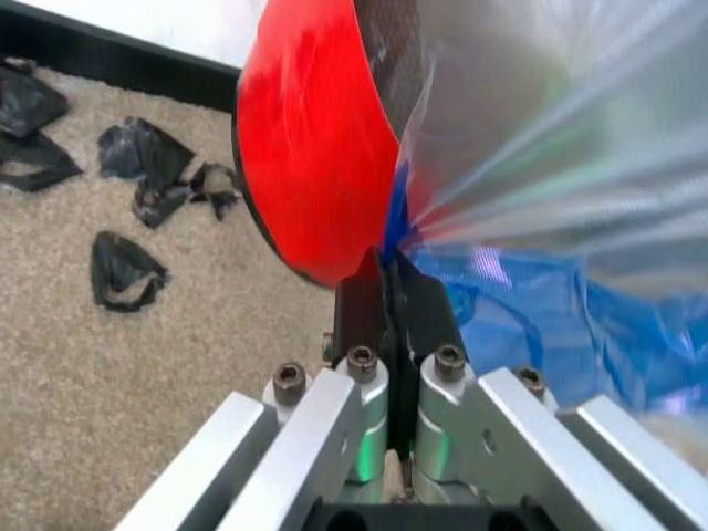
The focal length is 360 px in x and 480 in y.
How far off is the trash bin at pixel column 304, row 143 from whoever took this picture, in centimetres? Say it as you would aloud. eighteen centimetres
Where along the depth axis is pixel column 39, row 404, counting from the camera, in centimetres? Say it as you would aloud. twenty-seven centimetres
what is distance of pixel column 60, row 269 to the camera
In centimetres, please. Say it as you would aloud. thirty-one centimetres
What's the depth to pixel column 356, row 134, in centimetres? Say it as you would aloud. sixteen centimetres
